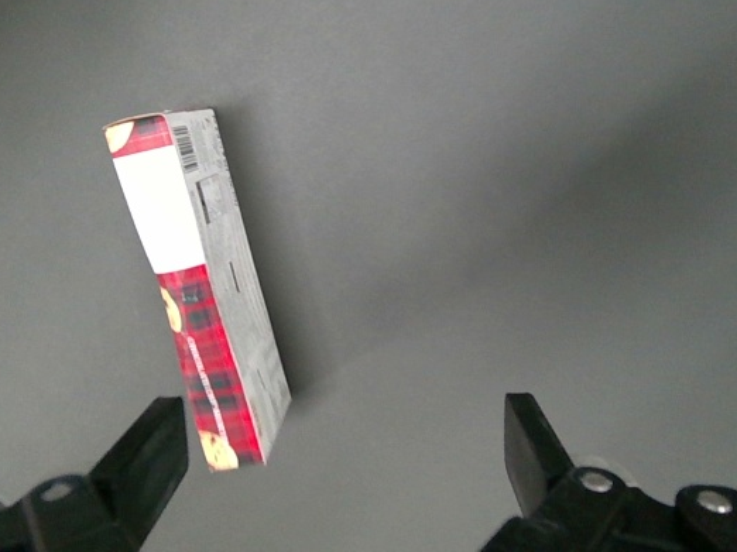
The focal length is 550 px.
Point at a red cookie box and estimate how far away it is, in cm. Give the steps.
Position in the image: (196, 283)
Edges: (156, 113), (252, 463)
Apparent span = √((252 - 156)² + (463 - 113)²) = 363 px
True span ≈ 23.7 cm
Distance from the camera = focal length · true span / apparent span = 550 · 23.7 / 363 = 35.9 cm
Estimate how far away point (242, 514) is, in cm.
48.7
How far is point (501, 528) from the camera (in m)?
0.08
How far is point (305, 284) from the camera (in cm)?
42.7
